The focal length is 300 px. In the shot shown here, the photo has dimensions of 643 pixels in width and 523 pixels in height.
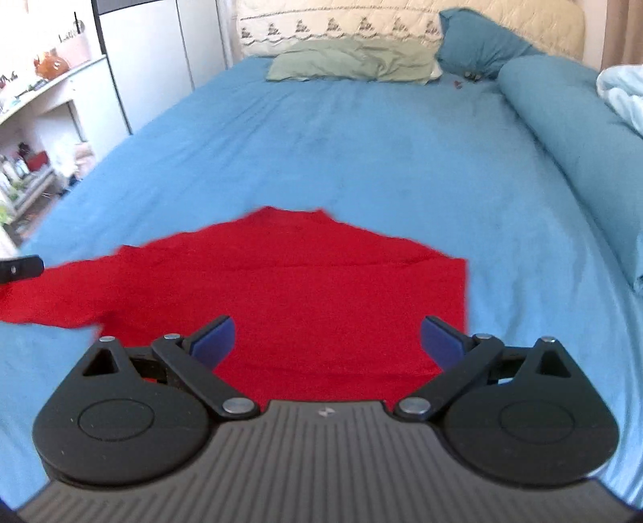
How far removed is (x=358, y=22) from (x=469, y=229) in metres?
1.158

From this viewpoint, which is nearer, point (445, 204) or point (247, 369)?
point (247, 369)

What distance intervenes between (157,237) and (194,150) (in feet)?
1.033

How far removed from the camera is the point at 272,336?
1.048 ft

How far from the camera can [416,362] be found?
28.9cm

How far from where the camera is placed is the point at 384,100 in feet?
2.674

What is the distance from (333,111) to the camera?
0.767m

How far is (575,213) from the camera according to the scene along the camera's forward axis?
42.3 centimetres

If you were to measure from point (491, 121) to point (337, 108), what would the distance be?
45.2 centimetres

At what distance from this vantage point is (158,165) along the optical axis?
627 millimetres

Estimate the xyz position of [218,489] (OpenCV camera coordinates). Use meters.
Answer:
(-0.018, 0.038, 0.037)

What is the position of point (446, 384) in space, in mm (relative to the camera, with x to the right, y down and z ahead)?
(29, 30, 66)

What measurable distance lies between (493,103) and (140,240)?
3.499 feet

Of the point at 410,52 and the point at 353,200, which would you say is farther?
the point at 410,52

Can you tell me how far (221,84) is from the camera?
1.046m

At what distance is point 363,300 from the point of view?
35.1cm

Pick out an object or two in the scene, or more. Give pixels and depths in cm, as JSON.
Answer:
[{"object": "blue bed", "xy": [362, 133], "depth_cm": 67.7}, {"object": "red sweater", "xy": [302, 282], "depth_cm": 37.5}]

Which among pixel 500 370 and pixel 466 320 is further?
pixel 466 320
